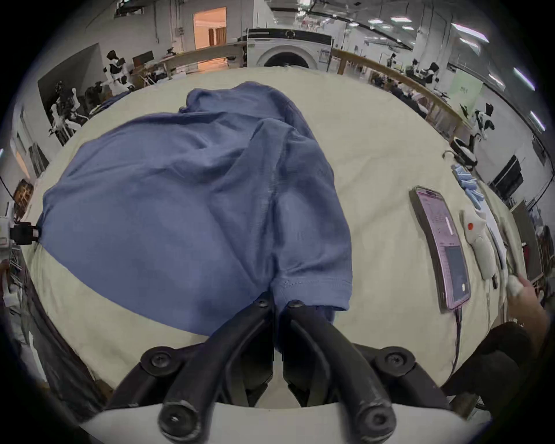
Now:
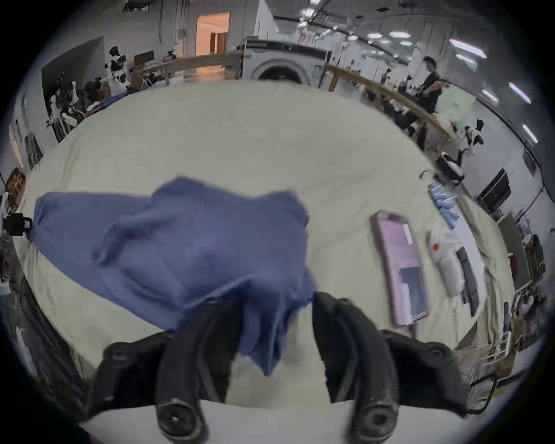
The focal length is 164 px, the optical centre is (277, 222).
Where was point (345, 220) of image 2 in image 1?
[386, 194]
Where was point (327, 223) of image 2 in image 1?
[368, 197]
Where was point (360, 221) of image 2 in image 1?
[400, 196]
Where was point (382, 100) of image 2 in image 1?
[390, 85]
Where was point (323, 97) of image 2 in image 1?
[334, 79]
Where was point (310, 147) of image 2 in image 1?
[335, 121]
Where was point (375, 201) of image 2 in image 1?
[408, 177]
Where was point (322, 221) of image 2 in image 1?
[363, 194]
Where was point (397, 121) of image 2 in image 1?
[409, 104]
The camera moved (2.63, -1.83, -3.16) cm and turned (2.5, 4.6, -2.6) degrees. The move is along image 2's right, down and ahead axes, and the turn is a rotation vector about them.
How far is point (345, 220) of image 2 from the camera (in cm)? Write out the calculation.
Same point in image 1: (386, 194)
Lens distortion: too large to triangulate
Depth by eye ≈ 21.6 cm
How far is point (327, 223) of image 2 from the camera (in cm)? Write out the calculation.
Same point in image 1: (368, 197)
Lens distortion: too large to triangulate
Depth by eye ≈ 20.8 cm
